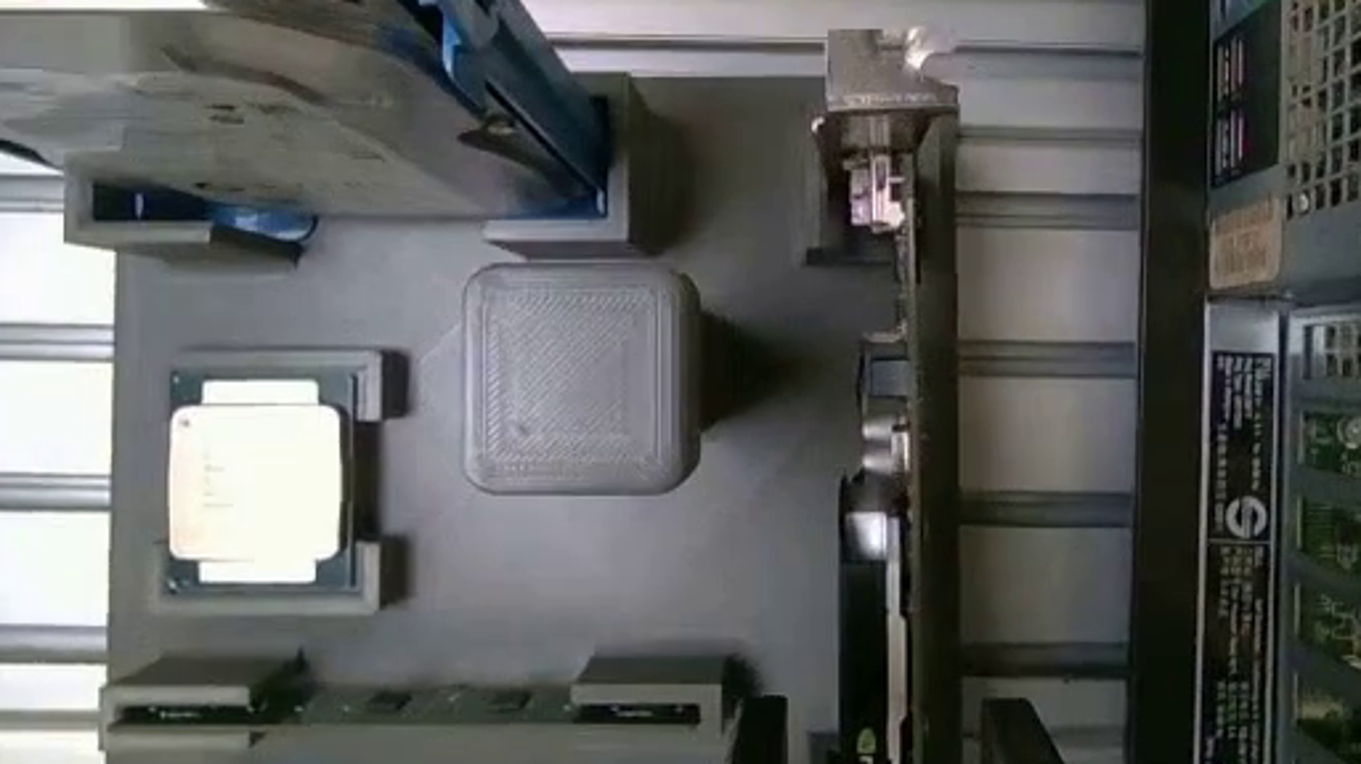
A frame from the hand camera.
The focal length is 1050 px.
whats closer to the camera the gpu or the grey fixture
gpu
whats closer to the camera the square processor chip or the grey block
grey block
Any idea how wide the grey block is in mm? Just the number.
28
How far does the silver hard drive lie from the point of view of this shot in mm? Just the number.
148
